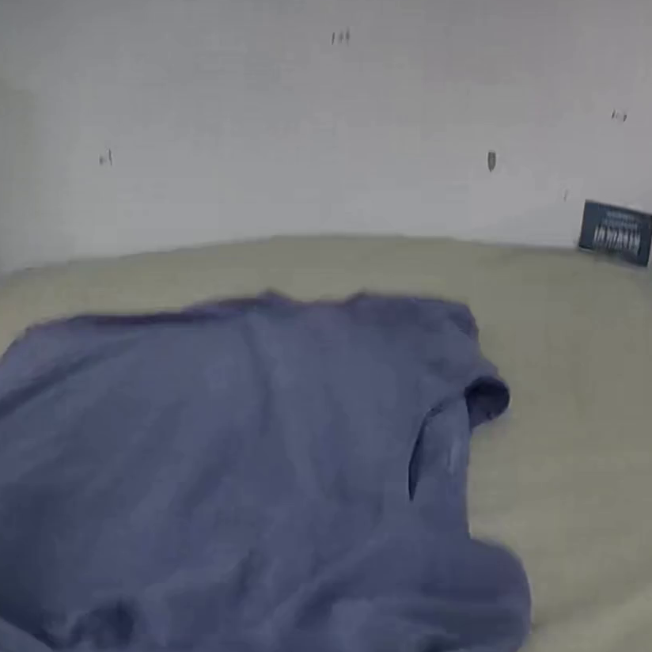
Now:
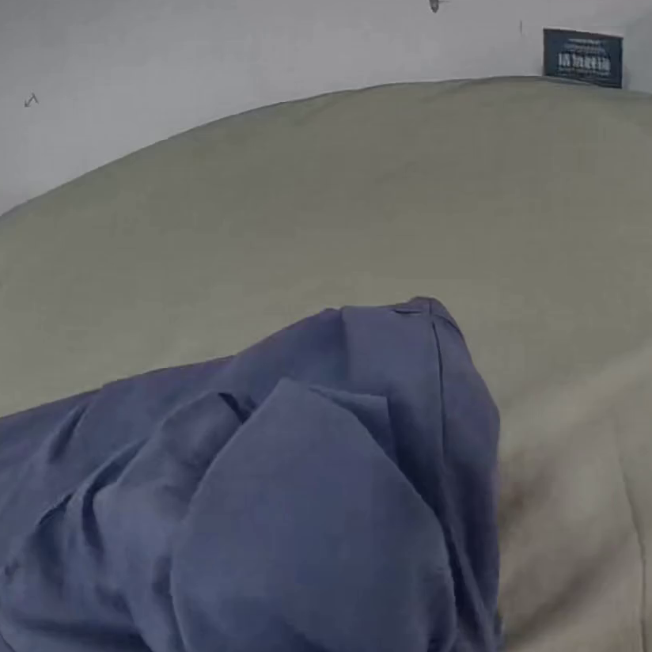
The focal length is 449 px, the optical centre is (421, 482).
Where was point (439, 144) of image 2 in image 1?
[491, 326]
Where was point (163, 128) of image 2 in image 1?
[228, 228]
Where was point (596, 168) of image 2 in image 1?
[632, 375]
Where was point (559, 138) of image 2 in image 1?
[600, 333]
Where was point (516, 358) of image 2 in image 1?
[551, 584]
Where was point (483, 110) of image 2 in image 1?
[531, 289]
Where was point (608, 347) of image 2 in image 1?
[630, 580]
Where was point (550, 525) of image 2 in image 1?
out of view
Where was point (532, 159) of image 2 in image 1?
[575, 358]
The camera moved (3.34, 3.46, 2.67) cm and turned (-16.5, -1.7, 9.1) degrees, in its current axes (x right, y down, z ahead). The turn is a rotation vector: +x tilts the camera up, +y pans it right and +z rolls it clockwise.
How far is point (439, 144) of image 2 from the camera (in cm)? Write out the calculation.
Same point in image 1: (491, 326)
Lens distortion: too large to triangulate
Depth ≈ 37.5 cm
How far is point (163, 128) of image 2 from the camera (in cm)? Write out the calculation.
Same point in image 1: (228, 228)
Lens distortion: too large to triangulate
Depth ≈ 70.9 cm
